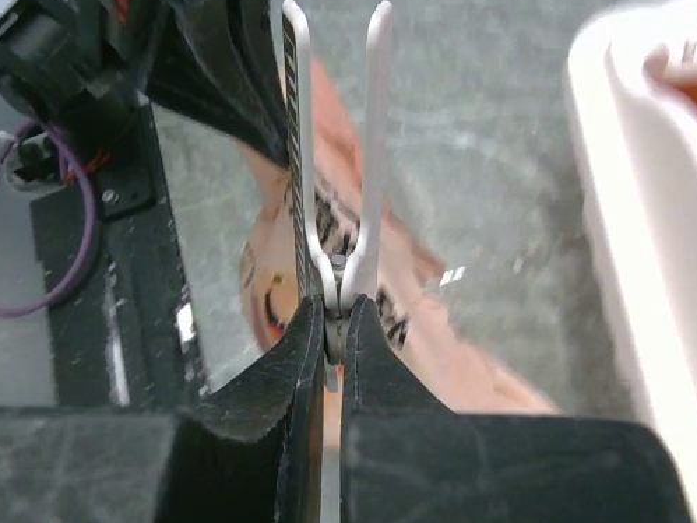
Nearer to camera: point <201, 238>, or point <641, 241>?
Point <641, 241>.
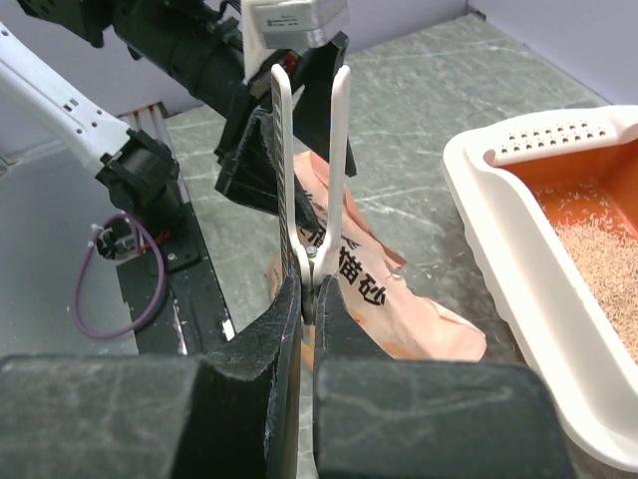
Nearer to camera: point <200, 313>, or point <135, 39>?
Point <135, 39>.
